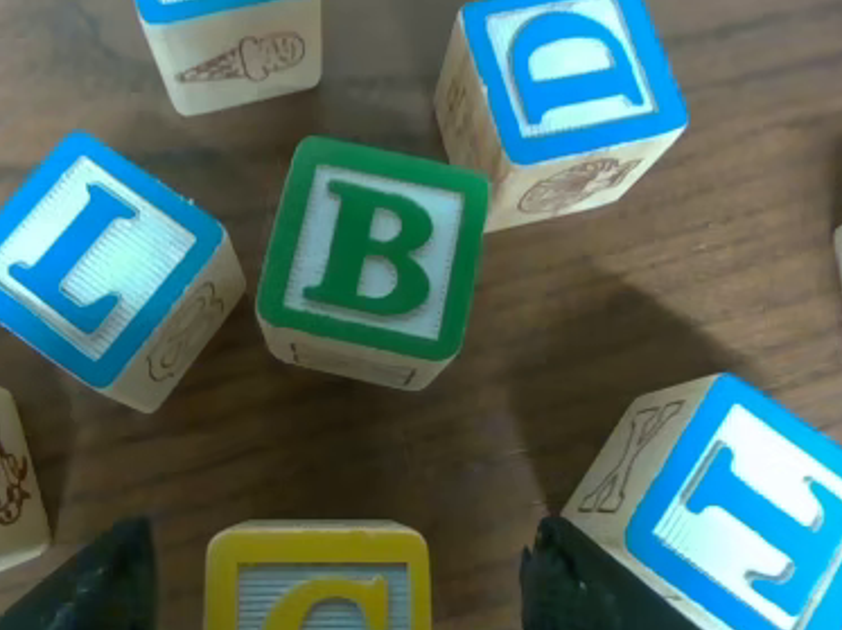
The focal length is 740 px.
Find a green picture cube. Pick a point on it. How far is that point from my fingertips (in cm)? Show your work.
Where the fingertips would meet: at (327, 561), depth ≈ 9.5 cm
Green picture cube: at (371, 263), depth ≈ 10.7 cm
Forward = object depth - fingertip depth = 10.7 - 9.5 = 1.2 cm
Right of the fingertips ≈ 0.6 cm
Down from the fingertips ≈ -3.9 cm
Total distance = √(forward² + right² + down²) = √(1.2² + 0.6² + (-3.9)²) = 4.1 cm
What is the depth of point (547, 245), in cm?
14.0
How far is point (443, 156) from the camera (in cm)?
14.4
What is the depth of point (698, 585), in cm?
9.6
